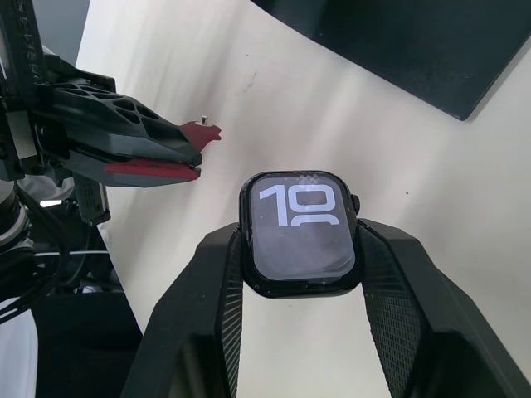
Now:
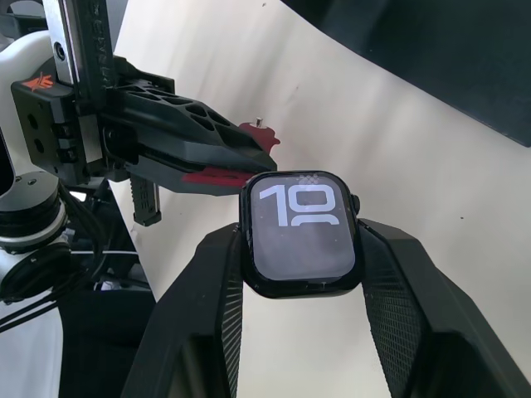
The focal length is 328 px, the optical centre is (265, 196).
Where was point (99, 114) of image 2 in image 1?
[29, 110]
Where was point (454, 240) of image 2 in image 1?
[404, 216]
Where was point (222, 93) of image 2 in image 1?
[180, 92]
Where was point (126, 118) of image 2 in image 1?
[54, 112]
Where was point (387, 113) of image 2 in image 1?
[335, 97]
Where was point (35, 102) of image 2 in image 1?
out of view
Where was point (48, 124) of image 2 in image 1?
out of view
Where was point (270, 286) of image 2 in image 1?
on the gripper
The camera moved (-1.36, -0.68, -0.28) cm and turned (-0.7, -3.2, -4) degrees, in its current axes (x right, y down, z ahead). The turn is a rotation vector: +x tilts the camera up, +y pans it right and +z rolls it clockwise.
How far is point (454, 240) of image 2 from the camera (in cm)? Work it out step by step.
In image 1: (404, 216)
Lens distortion: small
Without the rotation = (404, 216) rotated by (0.7, 3.2, 4) degrees = (424, 223)
Parallax in x = 424 − 454 = -30 px
Pixels from centre = 424 − 265 = 159 px
Depth = (focal length × move right − pixels from centre × move ahead) / parallax = (328 × (-1.36) − 159 × (-0.28)) / (-30) = (-446.08 − (-44.52)) / (-30) = -401.56 / (-30) = 13.4 cm
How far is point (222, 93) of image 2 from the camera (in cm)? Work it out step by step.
In image 1: (180, 92)
Lens distortion: small
Without the rotation = (180, 92) rotated by (0.7, 3.2, 4) degrees = (206, 84)
Parallax in x = 206 − 222 = -16 px
Pixels from centre = 206 − 265 = -59 px
Depth = (focal length × move right − pixels from centre × move ahead) / parallax = (328 × (-1.36) − (-59) × (-0.28)) / (-16) = (-446.08 − 16.52) / (-16) = -462.6 / (-16) = 28.9 cm
